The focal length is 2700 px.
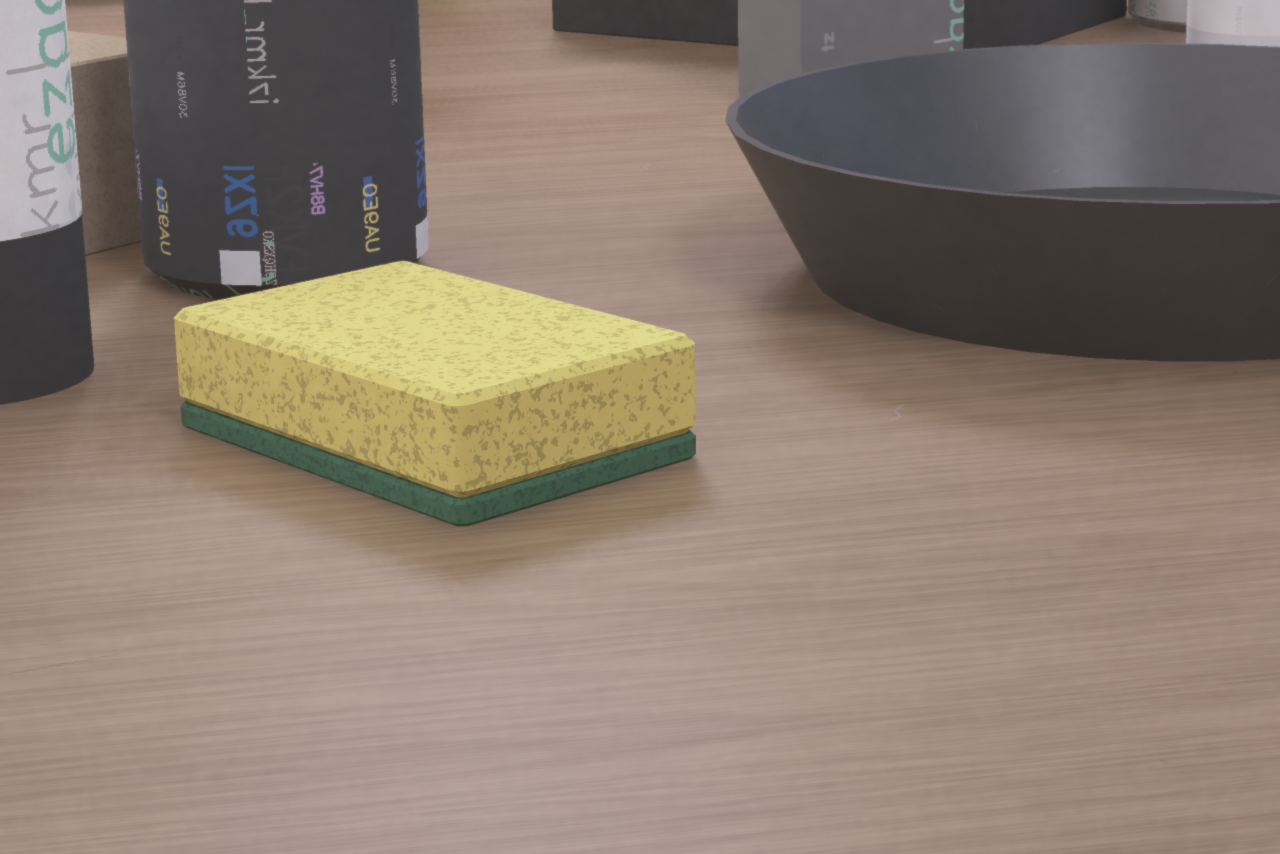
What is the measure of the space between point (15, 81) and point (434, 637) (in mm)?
212

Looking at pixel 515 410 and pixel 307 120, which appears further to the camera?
pixel 307 120

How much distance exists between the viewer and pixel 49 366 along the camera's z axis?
2.159ft

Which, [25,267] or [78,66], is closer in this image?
[25,267]

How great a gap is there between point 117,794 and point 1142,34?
0.819 meters

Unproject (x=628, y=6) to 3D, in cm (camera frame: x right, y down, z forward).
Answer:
(-0.5, -18.3, 117.8)

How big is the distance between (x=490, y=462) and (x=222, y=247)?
20.4 centimetres

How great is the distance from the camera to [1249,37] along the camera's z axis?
1.059m

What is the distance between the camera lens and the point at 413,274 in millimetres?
651

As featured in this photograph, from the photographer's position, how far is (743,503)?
0.570 meters

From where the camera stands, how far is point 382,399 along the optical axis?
56.8cm

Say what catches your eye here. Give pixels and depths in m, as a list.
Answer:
- sponge [437,389]: 0.556 m

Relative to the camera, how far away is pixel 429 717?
464 millimetres

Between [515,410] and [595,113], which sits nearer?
[515,410]

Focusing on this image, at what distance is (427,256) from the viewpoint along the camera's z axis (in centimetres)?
79.2

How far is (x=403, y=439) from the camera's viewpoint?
565 mm

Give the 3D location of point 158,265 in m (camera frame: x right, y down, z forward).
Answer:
(-0.134, -0.045, 0.752)

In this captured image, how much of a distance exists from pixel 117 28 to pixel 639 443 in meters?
0.717
